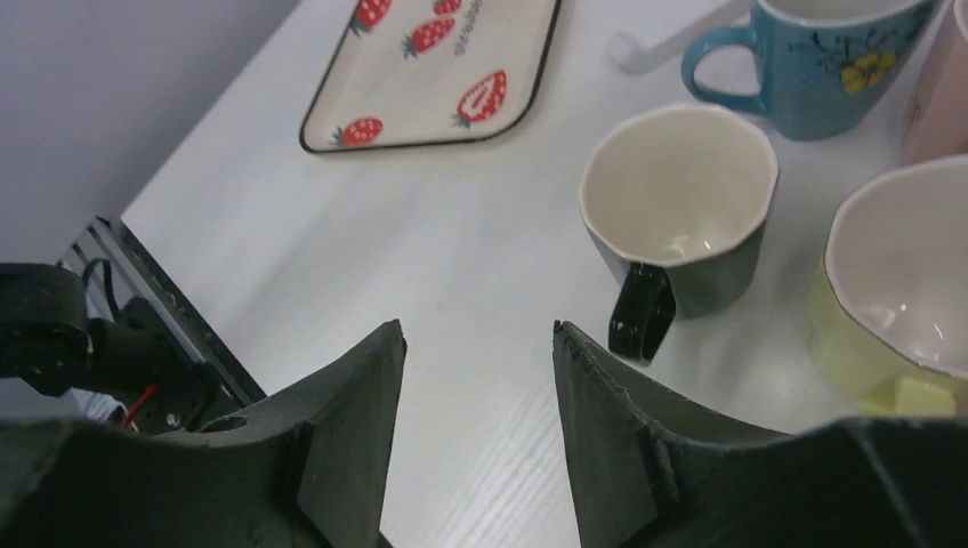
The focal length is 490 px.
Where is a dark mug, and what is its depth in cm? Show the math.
Location: (684, 168)
Opposite edges: (663, 108), (705, 314)
Size in the image = √((705 - 663)² + (314 - 108)²) = 210 px
Physical size ≈ 10.6 cm
Distance from the camera = focal length · physical size / size in the image = 490 · 10.6 / 210 = 24.7 cm
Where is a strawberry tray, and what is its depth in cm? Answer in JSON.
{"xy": [432, 79], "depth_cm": 48.6}
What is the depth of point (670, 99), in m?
0.37
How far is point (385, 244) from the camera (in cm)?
42.2
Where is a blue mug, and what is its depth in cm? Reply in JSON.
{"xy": [831, 46], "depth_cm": 23.6}
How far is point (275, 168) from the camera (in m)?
0.53
